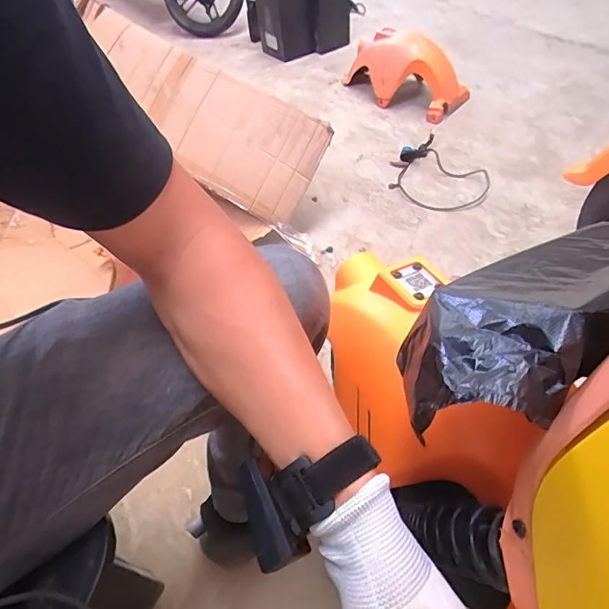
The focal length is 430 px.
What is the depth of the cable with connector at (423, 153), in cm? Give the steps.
Edge pixels: (401, 148), (478, 205)
True size ≈ 25.6 cm
Size in pixels = √((478 − 401)² + (205 − 148)²) = 96 px
Depth = focal length × true size ÷ size in pixels = 430 × 25.6 ÷ 96 = 114.7 cm
